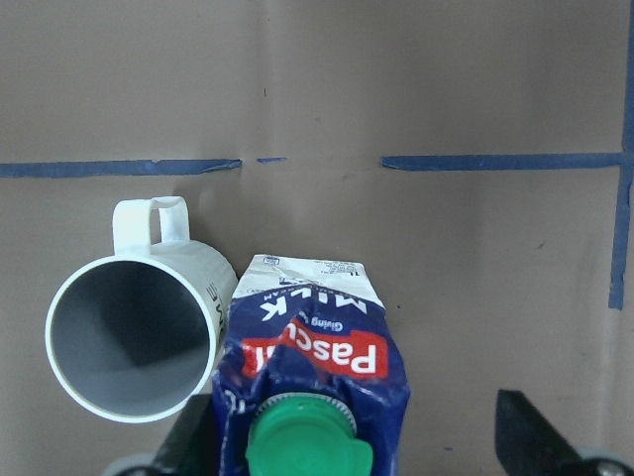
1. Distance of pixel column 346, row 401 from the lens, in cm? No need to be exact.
14 centimetres.
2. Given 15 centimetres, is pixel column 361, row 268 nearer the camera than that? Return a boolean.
False
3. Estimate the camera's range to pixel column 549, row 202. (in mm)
308 millimetres.
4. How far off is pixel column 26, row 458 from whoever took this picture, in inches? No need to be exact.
13 inches.
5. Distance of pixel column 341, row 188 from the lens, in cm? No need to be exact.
31 centimetres.
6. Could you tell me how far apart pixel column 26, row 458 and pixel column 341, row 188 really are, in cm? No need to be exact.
30 centimetres.
